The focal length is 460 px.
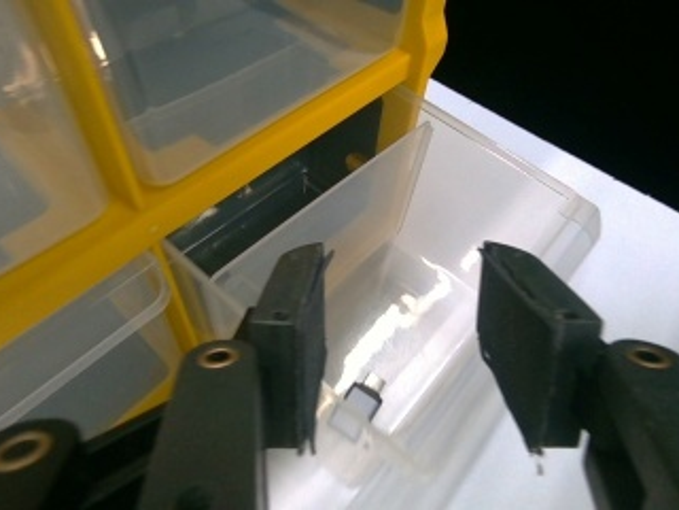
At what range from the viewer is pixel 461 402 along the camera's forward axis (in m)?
0.117

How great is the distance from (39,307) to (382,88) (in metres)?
0.137

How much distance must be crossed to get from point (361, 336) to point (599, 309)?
0.459 ft

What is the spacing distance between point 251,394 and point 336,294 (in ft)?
0.616

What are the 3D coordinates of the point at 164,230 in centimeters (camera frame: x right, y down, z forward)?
(-4.8, -0.7, 12.9)

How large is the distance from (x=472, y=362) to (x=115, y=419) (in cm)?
14.2

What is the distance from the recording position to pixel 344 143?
22.8 cm

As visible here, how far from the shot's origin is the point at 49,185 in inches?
4.16

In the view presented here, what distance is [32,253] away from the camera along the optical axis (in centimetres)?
10.9

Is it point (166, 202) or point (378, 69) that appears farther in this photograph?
point (378, 69)

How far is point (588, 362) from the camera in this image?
7.1 cm

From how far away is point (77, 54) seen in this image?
89mm

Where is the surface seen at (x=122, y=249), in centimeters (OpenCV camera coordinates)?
(-5.6, -0.1, 12.1)

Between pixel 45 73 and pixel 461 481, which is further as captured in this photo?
pixel 461 481

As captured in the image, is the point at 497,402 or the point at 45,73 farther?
the point at 497,402

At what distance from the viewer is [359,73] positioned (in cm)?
17.0

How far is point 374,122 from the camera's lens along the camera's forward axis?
0.209 m

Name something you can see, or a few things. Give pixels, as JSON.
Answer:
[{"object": "small grey adapter", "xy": [359, 404]}]
